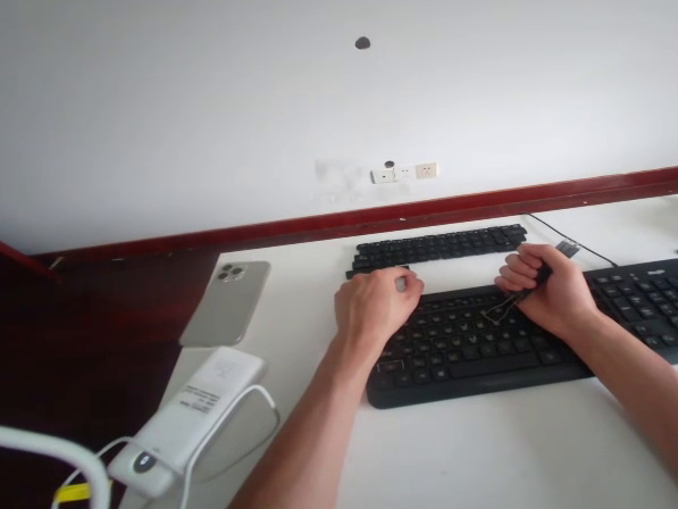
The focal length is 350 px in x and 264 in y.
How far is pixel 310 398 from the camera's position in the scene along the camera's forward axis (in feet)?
1.195

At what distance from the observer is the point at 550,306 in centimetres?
36.0

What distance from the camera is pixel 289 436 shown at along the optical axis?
348mm

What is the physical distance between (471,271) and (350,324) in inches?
7.77

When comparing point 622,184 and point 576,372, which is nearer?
point 576,372

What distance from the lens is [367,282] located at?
0.428 metres

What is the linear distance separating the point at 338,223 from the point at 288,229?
23.0cm

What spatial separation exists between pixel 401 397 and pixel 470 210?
126.0 cm

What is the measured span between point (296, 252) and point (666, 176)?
1.625 meters

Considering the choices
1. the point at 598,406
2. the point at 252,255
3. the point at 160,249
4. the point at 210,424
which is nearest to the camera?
the point at 598,406

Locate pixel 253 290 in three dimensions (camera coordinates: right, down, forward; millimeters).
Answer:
(-118, 64, 554)

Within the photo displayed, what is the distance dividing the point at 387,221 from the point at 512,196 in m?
0.573

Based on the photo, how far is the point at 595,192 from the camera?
131.3cm

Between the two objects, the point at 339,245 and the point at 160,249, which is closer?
the point at 339,245

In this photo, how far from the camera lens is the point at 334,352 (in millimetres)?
396

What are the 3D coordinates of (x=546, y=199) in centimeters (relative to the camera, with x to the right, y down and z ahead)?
(89.2, -30.3, 136.6)

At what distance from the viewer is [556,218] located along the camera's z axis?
51.4cm

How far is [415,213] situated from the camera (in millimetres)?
1544

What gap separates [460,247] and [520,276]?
0.483 ft

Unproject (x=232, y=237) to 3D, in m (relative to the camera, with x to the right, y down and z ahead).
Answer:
(-0.499, -0.119, 1.810)

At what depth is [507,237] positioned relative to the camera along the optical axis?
1.647 feet

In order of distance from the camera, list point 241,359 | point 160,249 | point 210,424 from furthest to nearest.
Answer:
1. point 160,249
2. point 241,359
3. point 210,424

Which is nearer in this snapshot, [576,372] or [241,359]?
[576,372]
